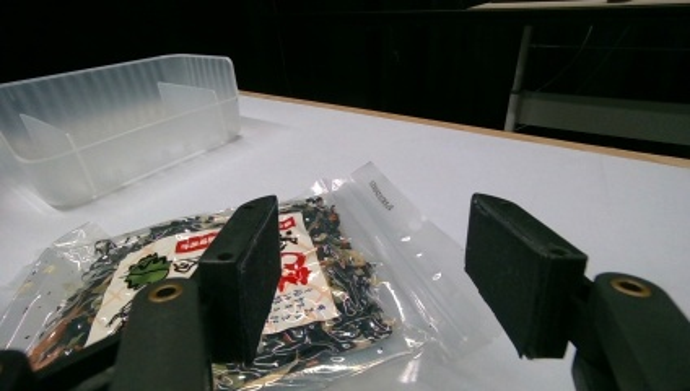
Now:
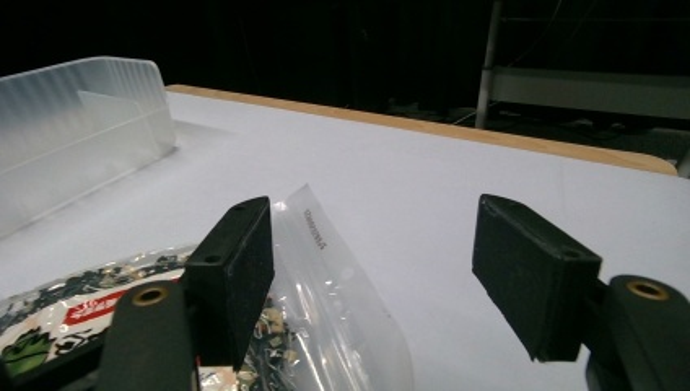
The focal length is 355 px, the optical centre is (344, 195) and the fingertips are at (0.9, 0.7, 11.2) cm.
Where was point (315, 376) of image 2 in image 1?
[399, 295]
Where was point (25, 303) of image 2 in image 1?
[138, 238]
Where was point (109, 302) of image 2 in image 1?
[211, 238]
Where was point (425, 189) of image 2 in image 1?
[474, 173]
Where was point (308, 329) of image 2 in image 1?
[386, 266]
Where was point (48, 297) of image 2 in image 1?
[158, 233]
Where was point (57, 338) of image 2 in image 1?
[173, 260]
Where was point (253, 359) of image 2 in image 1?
[342, 282]
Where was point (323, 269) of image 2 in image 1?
[392, 224]
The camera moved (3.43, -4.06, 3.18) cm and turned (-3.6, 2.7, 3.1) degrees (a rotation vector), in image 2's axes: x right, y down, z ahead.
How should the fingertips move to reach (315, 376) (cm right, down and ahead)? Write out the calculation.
Same point in image 1: (399, 295)
Lens distortion: small
Corrected for the turn = (399, 295) rotated by (3.6, -2.7, -3.1) degrees = (386, 268)
Parallax in y = 268 - 376 = -108 px
Pixels from centre = 268 - 195 = 73 px
Depth = (focal length · move down - pixels from centre · move ahead) / parallax = (355 · (-4.06) - 73 · 3.18) / (-108) = (-1441.3 - 232.14) / (-108) = -1673.44 / (-108) = 15.5 cm
Right of the camera = (x - centre x) · depth / focal length = (315 - 344) · 15.5 / 355 = -1.3 cm
Down from the camera = (y - centre y) · depth / focal length = (376 - 195) · 15.5 / 355 = 7.9 cm
From the fingertips = (right, down, depth) - fingertips = (-1.3, 7.9, 15.5) - (0.9, 0.7, 11.2) = (-2.2, 7.2, 4.3) cm
Between the fingers? no
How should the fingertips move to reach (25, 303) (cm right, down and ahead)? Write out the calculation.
Same point in image 1: (138, 238)
Lens distortion: small
Corrected for the turn = (138, 238) rotated by (3.6, -2.7, -3.1) degrees = (119, 228)
Parallax in x = 119 - 25 = 94 px
Pixels from centre = 119 - 344 = -225 px
Depth = (focal length · move right - pixels from centre · move ahead) / parallax = (355 · 3.43 - (-225) · 3.18) / 94 = (1217.65 - (-715.5)) / 94 = 1933.15 / 94 = 20.6 cm
Right of the camera ≈ -18.7 cm
Down from the camera ≈ 6.4 cm
From the fingertips = (right, down, depth) - fingertips = (-18.7, 6.4, 20.6) - (0.9, 0.7, 11.2) = (-19.6, 5.7, 9.4) cm
Between the fingers? no
